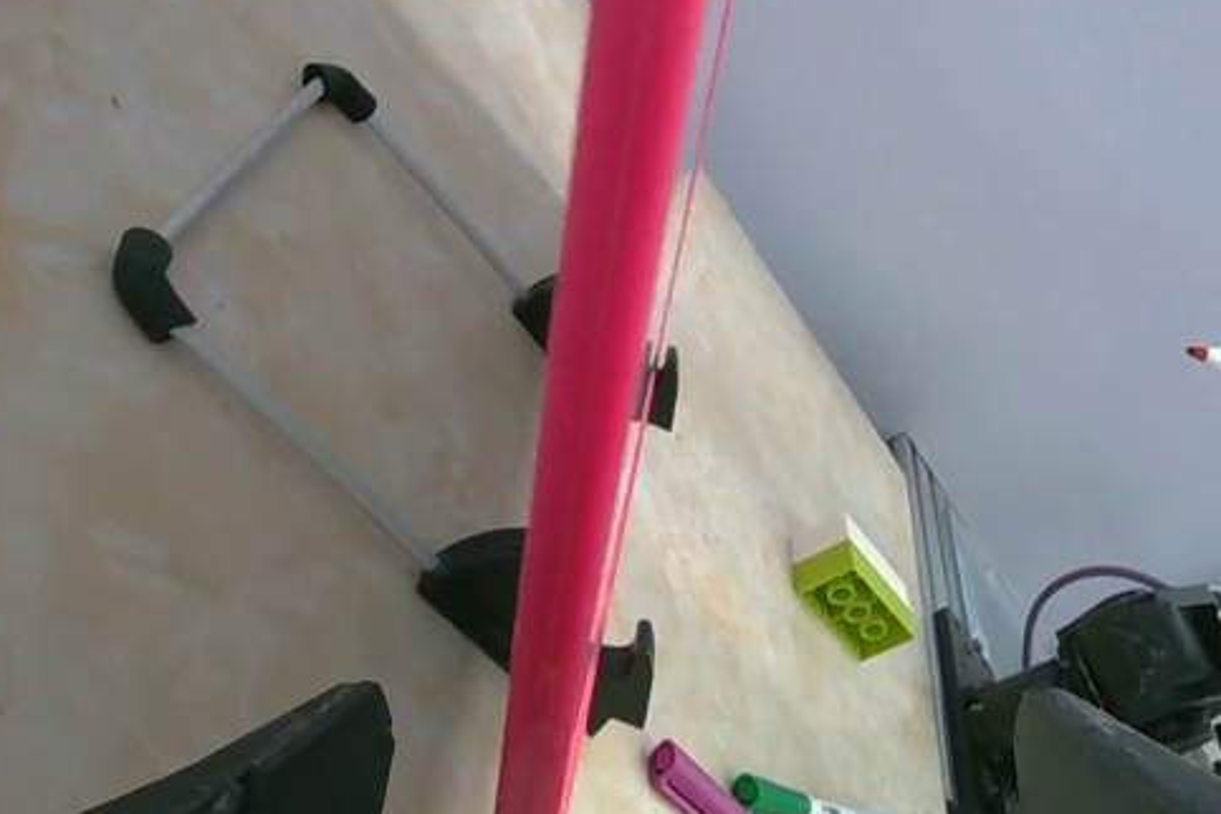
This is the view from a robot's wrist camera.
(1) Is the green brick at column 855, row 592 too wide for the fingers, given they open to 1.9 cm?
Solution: Yes.
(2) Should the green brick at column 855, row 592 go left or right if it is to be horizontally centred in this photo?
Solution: Left.
